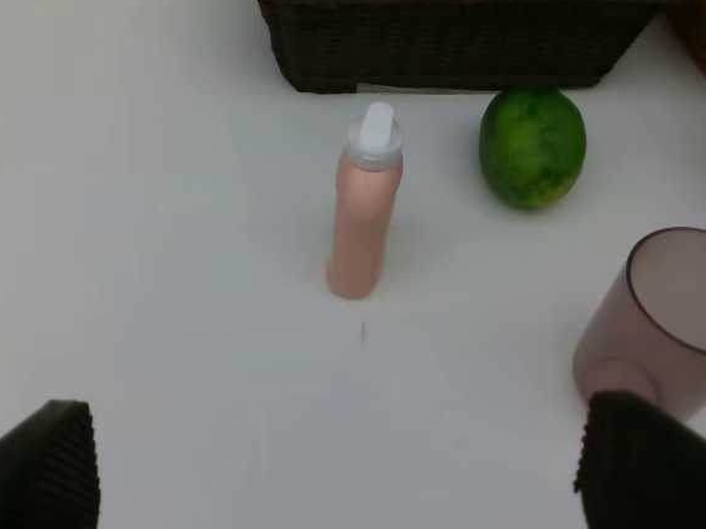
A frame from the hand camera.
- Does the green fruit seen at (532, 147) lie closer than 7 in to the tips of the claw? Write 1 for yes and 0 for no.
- 0
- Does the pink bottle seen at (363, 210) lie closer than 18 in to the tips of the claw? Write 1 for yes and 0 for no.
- 1
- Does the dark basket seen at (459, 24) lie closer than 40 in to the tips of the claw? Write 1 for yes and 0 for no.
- 1
